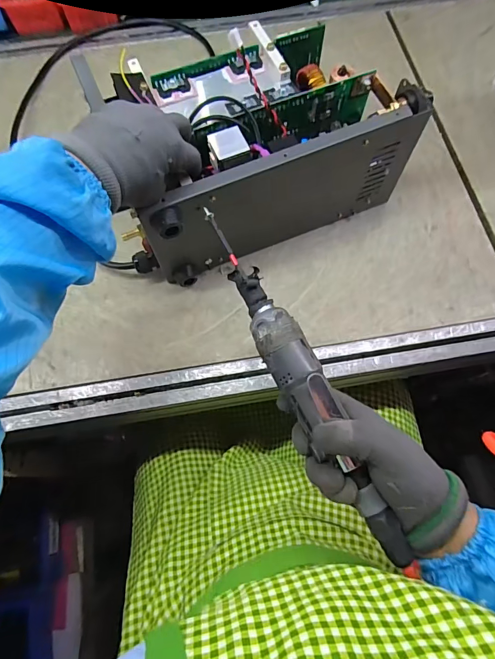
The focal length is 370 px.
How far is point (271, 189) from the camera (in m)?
0.39
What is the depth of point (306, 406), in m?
0.29
